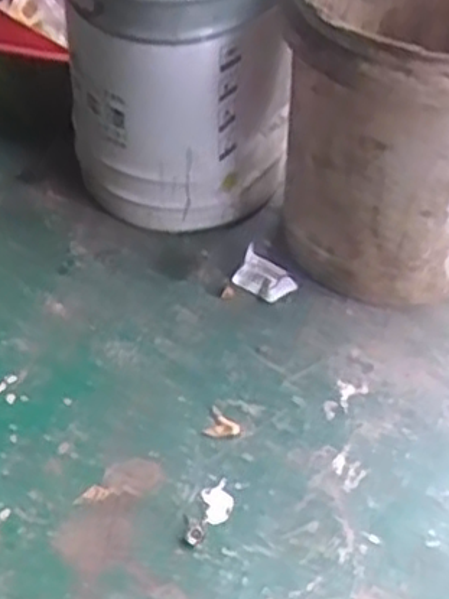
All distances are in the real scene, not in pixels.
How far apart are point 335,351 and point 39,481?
33.2 centimetres

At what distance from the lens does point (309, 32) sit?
75.3cm

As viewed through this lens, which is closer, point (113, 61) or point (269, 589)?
point (269, 589)

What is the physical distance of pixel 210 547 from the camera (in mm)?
750

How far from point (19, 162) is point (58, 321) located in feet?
0.955

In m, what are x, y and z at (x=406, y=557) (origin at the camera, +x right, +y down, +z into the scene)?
(0.158, 0.226, 0.758)

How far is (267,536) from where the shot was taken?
76.9cm

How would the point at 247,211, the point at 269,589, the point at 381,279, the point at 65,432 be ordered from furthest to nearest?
the point at 247,211
the point at 381,279
the point at 65,432
the point at 269,589

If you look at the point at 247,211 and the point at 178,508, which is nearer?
the point at 178,508

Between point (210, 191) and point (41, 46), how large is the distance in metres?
0.290

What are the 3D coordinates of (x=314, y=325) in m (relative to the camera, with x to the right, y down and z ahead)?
(0.094, 0.028, 0.927)

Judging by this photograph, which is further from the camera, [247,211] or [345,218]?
[247,211]

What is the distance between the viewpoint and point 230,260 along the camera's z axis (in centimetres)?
99.9

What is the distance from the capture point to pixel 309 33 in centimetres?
75.5

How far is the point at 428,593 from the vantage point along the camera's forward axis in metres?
0.738

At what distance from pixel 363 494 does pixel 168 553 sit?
189 millimetres

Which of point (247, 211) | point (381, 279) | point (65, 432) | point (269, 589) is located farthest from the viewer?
point (247, 211)

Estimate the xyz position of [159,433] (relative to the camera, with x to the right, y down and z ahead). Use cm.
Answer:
(-6.3, 13.0, 82.6)

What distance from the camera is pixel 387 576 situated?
2.449 ft

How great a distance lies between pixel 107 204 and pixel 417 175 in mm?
377

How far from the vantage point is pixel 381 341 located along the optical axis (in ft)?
3.022

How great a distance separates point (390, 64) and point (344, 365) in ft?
1.038

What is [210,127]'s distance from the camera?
2.913 feet
